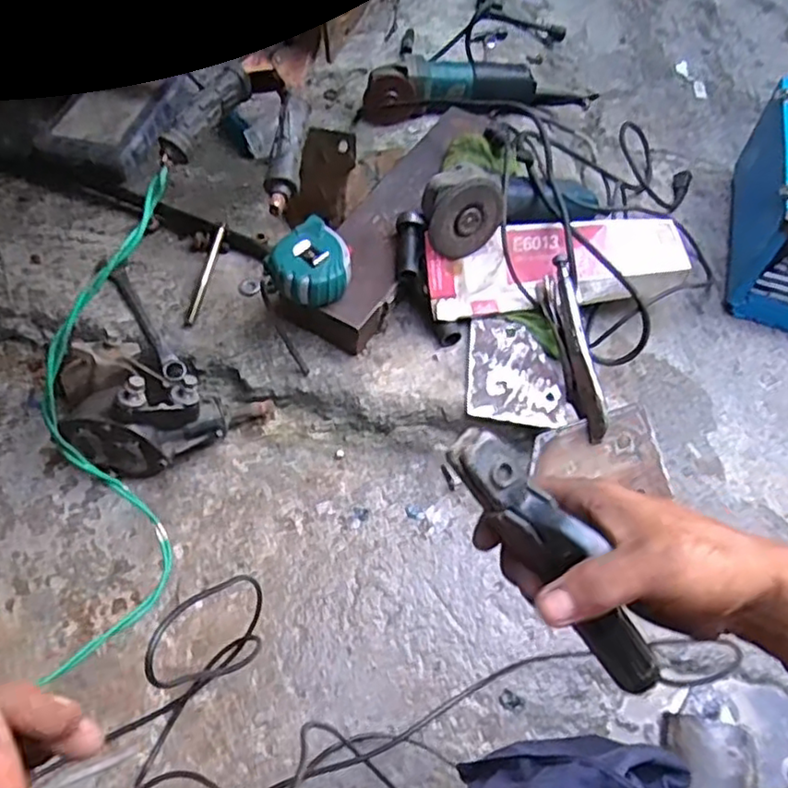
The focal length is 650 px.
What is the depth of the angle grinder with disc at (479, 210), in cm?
79.5
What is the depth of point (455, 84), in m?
0.952
